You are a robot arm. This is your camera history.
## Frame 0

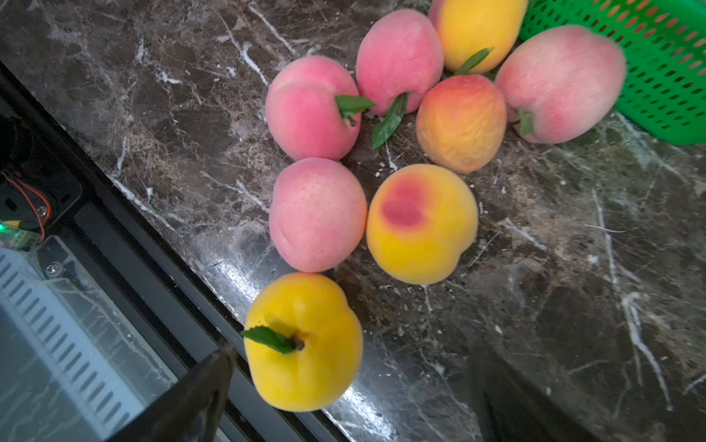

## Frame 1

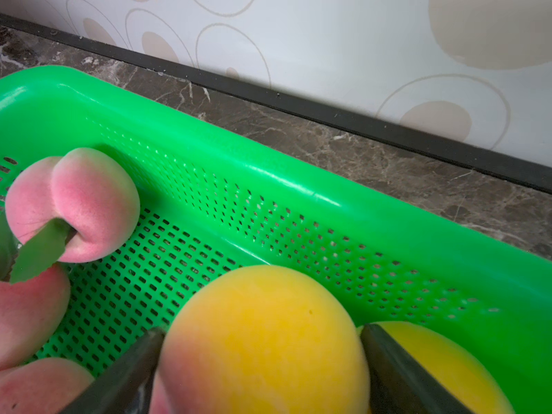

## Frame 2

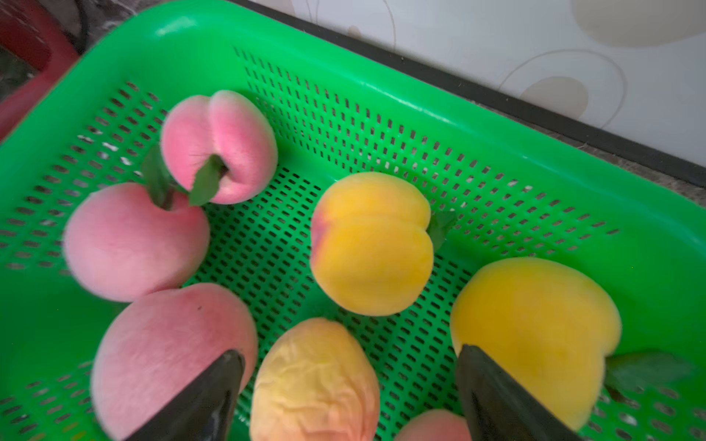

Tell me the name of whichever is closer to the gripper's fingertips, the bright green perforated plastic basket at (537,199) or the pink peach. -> the bright green perforated plastic basket
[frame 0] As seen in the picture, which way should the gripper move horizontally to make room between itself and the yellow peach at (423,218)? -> left
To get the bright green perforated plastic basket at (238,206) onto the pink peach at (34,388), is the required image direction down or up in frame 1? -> down
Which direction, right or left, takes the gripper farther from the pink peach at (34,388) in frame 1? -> right
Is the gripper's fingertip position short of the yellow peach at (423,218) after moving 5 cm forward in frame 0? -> yes
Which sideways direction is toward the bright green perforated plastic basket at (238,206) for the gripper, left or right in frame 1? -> left
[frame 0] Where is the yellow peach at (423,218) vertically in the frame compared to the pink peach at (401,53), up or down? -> down
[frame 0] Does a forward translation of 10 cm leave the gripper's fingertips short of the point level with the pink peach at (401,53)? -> yes
